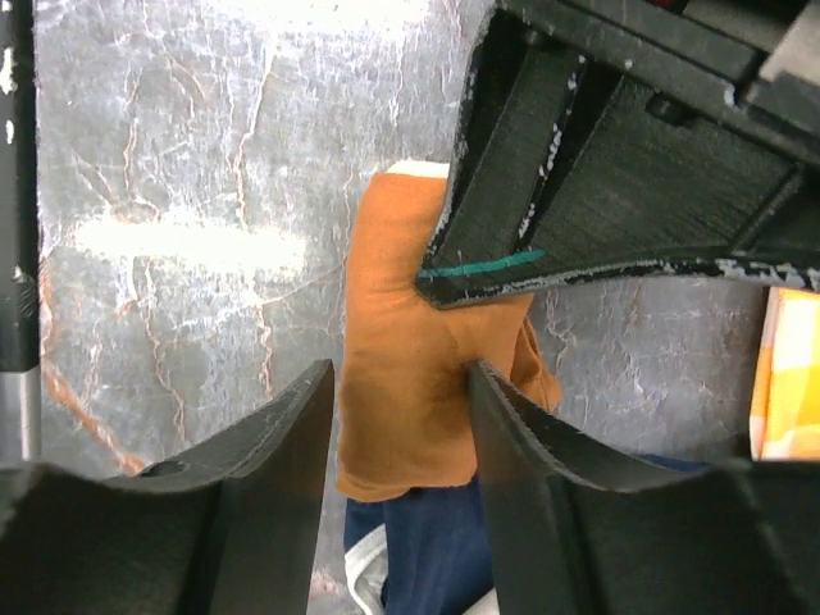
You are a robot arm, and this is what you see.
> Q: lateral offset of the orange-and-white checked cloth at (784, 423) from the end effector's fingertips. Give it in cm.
Right: 14.3 centimeters
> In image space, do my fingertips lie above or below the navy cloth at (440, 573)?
Above
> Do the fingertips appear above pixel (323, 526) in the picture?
Yes
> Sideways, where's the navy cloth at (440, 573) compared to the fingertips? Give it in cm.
Right: 1.3 centimeters
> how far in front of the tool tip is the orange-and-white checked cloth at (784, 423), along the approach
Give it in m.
0.006 meters
